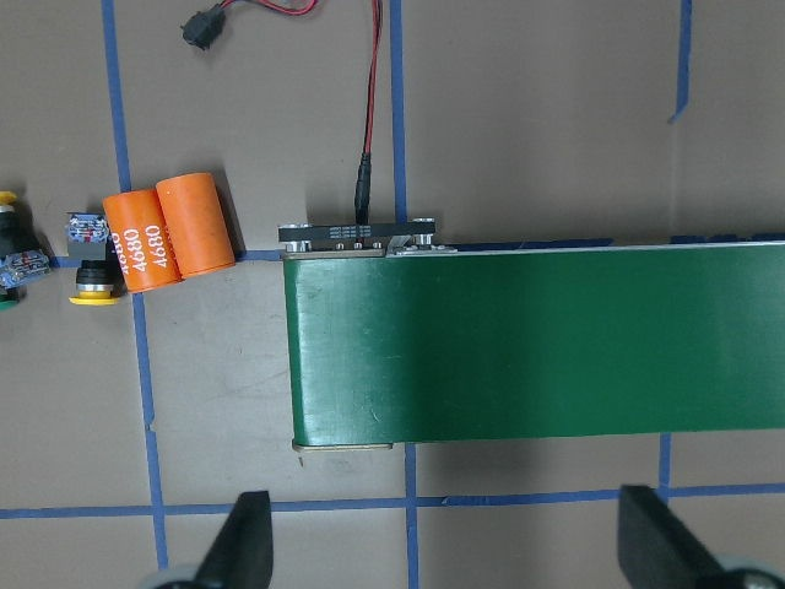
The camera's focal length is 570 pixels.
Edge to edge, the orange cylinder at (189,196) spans 4.3 cm.
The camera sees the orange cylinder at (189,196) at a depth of 45.8 cm.
